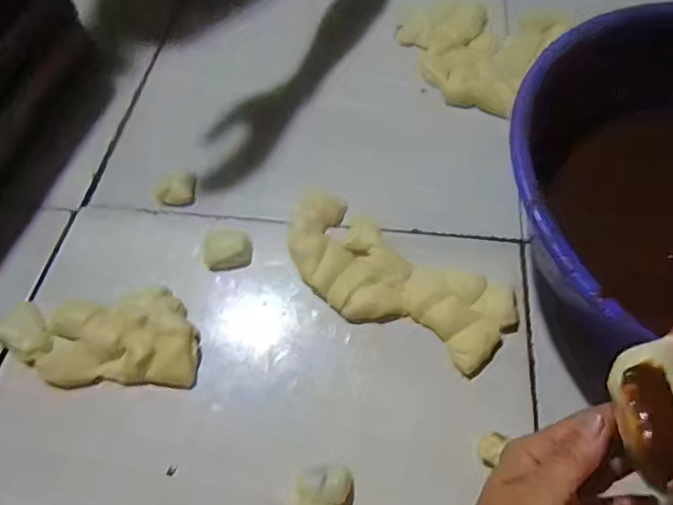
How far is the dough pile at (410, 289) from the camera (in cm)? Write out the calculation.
Endpoints: (288, 227), (501, 340)
Physical span ≈ 24.8 cm
Apparent span = √((501 - 288)² + (340 - 227)²) = 241 px
Focal length ≈ 460 px
Distance = focal length × physical span / apparent span = 460 × 24.8 / 241 = 47.3 cm
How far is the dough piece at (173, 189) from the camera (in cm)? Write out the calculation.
Endpoints: (155, 191), (195, 191)
Physical span ≈ 4.7 cm
Apparent span = 195 - 155 = 40 px
Distance = focal length × physical span / apparent span = 460 × 4.7 / 40 = 54.0 cm
